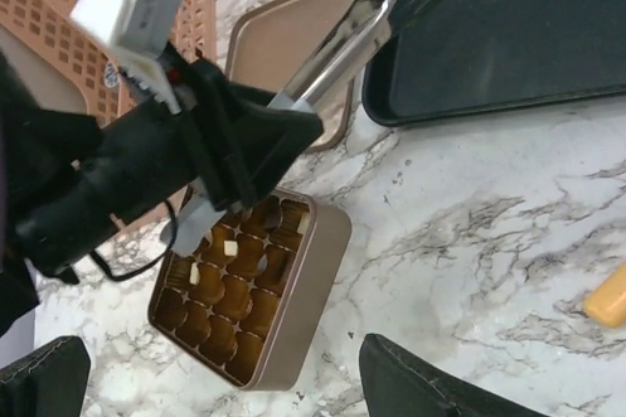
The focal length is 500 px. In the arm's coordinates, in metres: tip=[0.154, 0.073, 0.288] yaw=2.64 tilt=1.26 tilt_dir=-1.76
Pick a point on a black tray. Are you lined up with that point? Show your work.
Black tray: at (504, 43)
Spot straight below the gripper: (515, 381)
Offset right in the picture ≈ 0.033 m (measured in the arm's xy plane; from this camera angle, the point appears left of the landing spot)
Offset up in the picture ≈ 0.255 m
Picture right, in the arm's axes = (cos(yaw), sin(yaw)) = (cos(2.64), sin(2.64)) = (-0.877, 0.481)
Picture up, in the arm's axes = (-sin(yaw), cos(yaw)) = (-0.481, -0.877)
Move = offset right × picture right + offset up × picture up = 0.033 × (-0.877, 0.481) + 0.255 × (-0.481, -0.877) = (-0.152, -0.208) m
New position = tip + move = (0.154, 0.073) + (-0.152, -0.208) = (0.002, -0.135) m
Length of the move = √((-0.152)² + (-0.208)²) = 0.258 m
Lined up (within 0.02 m)? 0.258 ≥ 0.02, so no
